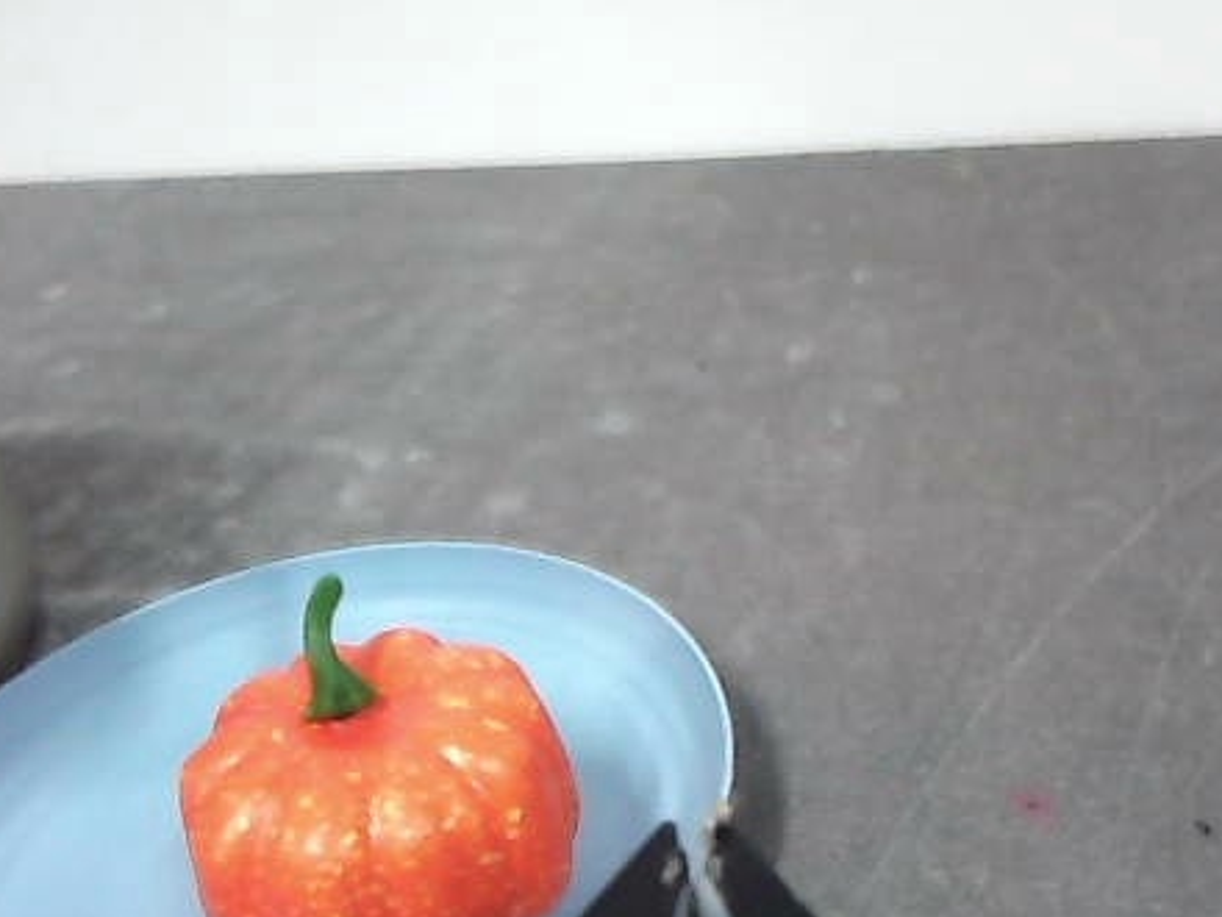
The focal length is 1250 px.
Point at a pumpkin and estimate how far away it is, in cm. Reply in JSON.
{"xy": [381, 815], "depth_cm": 23.3}
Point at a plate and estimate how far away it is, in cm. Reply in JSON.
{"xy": [37, 898], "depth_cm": 29.6}
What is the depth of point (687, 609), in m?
0.371
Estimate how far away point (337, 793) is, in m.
0.235
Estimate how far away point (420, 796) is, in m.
0.235
